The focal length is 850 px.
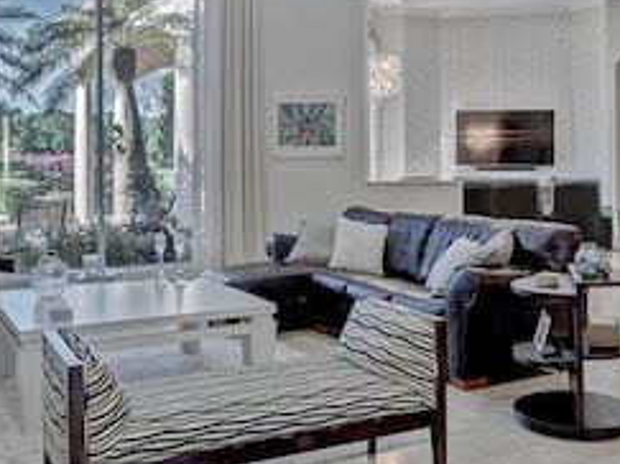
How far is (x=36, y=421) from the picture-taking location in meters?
4.11

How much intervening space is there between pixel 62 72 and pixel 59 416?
5.28m

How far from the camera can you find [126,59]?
7.75 metres

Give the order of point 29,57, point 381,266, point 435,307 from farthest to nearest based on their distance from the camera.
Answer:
point 29,57, point 381,266, point 435,307

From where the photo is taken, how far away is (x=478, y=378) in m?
4.68

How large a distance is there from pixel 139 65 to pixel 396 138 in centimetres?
500

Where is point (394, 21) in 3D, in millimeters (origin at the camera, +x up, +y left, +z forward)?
(2959, -1192, 11602)

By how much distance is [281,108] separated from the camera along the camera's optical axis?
25.5 ft

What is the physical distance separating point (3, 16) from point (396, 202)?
3757 mm

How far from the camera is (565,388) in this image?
4585 millimetres

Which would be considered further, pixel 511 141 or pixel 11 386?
pixel 511 141

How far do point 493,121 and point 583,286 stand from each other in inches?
326

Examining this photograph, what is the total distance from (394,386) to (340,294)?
258 cm

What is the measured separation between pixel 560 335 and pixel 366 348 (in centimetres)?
114

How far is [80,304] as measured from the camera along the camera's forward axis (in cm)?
480

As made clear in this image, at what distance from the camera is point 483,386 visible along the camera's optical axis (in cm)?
466

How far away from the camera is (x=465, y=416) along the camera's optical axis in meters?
4.15

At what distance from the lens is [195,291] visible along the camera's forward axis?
5.16 m

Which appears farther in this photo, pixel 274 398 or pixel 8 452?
pixel 8 452

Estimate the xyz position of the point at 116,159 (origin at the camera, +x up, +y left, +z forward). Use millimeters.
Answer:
(678, 1733, 7779)

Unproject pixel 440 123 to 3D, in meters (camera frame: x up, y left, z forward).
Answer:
(1.57, -1.88, 11.99)

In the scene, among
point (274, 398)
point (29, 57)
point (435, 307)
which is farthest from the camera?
point (29, 57)

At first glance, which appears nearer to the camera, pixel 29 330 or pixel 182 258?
pixel 29 330
